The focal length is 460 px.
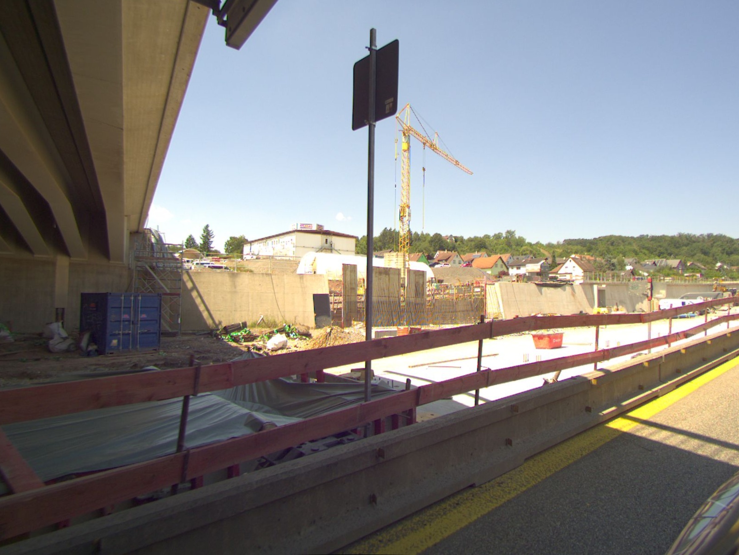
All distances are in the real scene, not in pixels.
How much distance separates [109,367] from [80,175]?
25.1ft

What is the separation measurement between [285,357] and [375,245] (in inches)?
615

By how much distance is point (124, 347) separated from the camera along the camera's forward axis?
1982cm

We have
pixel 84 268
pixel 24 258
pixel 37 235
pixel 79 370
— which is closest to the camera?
pixel 79 370

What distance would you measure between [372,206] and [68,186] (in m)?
21.1

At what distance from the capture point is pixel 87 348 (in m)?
19.6

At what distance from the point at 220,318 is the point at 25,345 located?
11.3m

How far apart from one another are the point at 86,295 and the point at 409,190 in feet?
158

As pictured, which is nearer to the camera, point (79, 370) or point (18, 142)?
point (18, 142)

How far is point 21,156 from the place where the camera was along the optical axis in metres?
11.2

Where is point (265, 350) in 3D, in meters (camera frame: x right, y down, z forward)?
(-4.65, 3.14, 20.42)

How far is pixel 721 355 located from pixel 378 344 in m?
15.1

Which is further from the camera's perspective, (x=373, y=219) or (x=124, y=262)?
(x=124, y=262)

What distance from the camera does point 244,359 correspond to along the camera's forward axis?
18.8 meters

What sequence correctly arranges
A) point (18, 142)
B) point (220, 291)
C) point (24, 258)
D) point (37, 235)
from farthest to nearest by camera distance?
point (220, 291)
point (24, 258)
point (37, 235)
point (18, 142)

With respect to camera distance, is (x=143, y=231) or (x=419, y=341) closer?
(x=419, y=341)

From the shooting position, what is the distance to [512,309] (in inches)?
1953

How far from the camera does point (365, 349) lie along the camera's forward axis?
20916 millimetres

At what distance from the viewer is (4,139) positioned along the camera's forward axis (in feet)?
32.8

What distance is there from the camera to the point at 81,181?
19195 mm

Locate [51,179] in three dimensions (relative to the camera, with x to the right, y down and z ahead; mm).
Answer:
(-11104, -3300, 15634)

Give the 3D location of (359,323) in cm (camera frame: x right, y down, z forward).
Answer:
(-80, 352, 3692)

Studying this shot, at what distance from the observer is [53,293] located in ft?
80.2
